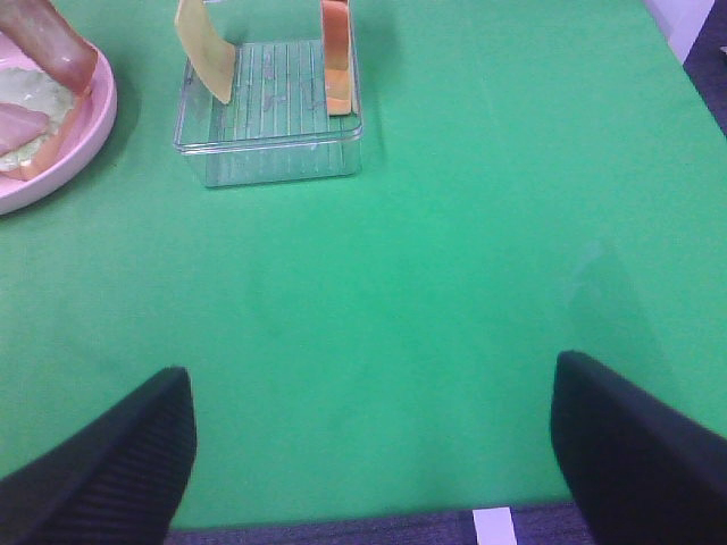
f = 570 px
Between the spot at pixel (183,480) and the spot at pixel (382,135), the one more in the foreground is the spot at pixel (183,480).
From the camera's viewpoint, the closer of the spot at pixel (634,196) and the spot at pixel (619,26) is the spot at pixel (634,196).
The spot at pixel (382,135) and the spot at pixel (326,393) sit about 22 centimetres from each other.
